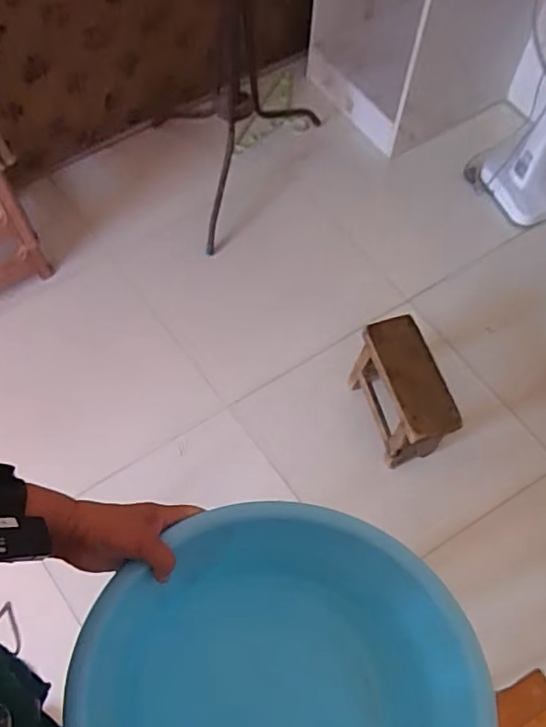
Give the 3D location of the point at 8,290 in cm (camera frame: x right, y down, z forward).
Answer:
(-69.5, -14.5, 162.1)

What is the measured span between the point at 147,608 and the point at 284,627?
16.1cm

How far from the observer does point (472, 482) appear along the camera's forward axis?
1.39 meters

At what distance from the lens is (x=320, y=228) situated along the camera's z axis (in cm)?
187.7

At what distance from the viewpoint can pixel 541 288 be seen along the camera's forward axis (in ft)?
5.47

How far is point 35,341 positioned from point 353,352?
34.56 inches

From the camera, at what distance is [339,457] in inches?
54.86

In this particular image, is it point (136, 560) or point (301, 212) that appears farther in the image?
point (301, 212)

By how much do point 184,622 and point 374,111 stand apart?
1.70 meters

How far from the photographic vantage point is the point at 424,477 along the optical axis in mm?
1399

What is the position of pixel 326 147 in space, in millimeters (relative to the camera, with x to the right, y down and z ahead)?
(142, -533, 1998)

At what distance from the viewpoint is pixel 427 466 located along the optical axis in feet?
4.65

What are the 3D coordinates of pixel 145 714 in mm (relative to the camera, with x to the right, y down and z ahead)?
(-144, 395, 553)

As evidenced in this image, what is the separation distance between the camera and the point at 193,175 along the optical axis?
1.82 m

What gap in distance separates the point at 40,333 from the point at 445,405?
3.619 feet

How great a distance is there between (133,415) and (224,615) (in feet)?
3.72

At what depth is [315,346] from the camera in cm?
166.3

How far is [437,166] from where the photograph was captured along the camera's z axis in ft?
6.41

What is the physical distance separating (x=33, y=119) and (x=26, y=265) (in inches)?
15.60
